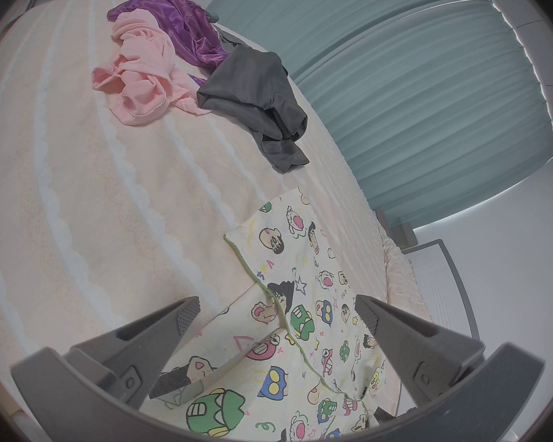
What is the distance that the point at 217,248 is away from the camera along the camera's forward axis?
170 mm

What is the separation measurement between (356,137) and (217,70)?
133.9 cm

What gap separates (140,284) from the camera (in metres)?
0.105

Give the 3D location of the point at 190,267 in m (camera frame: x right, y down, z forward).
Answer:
(-0.081, 0.044, 0.142)

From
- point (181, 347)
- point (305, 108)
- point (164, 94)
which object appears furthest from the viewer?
point (305, 108)

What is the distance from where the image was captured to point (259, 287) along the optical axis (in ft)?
0.607

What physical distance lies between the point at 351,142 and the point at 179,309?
1.542m

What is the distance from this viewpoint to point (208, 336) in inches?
4.85

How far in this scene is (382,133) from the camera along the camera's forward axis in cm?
110.7

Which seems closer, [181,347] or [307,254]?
[181,347]

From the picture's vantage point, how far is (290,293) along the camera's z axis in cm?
19.7

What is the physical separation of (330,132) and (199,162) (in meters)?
1.408

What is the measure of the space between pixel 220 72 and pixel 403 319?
0.380 meters

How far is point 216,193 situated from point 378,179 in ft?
5.027

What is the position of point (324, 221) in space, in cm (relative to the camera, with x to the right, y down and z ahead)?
(11.5, 0.2, 38.9)

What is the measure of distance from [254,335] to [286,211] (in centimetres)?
18.8

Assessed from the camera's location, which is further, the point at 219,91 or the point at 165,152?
the point at 219,91

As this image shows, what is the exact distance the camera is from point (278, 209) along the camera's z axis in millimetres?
264

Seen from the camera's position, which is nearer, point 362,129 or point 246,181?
point 246,181

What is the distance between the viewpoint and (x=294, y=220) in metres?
0.276

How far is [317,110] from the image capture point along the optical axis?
1.230 m

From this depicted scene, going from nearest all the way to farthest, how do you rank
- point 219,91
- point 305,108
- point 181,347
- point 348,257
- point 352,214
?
point 181,347 < point 219,91 < point 348,257 < point 352,214 < point 305,108

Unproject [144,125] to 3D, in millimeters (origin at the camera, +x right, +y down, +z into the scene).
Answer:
(-154, -111, 144)
